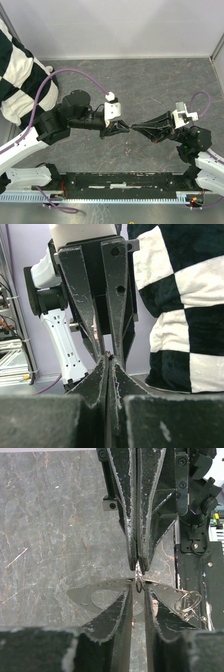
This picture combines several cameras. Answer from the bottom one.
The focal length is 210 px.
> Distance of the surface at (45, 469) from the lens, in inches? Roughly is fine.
About 27 inches
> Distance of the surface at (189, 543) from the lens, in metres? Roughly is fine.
About 0.49 metres
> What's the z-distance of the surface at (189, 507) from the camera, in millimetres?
About 432 millimetres
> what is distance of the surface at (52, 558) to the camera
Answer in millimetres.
About 547 millimetres
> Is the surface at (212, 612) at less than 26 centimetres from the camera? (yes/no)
No
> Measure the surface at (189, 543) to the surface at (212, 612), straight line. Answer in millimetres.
About 165 millimetres
